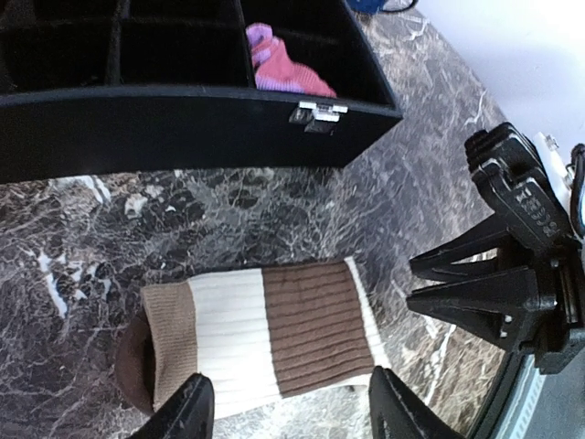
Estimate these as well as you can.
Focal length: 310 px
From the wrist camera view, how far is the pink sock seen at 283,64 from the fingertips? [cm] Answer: 18.2
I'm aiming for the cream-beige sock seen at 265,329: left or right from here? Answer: left
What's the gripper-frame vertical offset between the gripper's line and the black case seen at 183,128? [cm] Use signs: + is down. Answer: -6.6
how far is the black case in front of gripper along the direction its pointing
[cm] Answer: 9.6
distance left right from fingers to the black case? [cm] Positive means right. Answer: -5.4
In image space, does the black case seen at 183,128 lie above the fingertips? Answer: yes
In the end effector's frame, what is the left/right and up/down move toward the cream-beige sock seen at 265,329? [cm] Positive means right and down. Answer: -1.3, 4.5
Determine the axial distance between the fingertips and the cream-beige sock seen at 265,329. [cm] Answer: 7.3
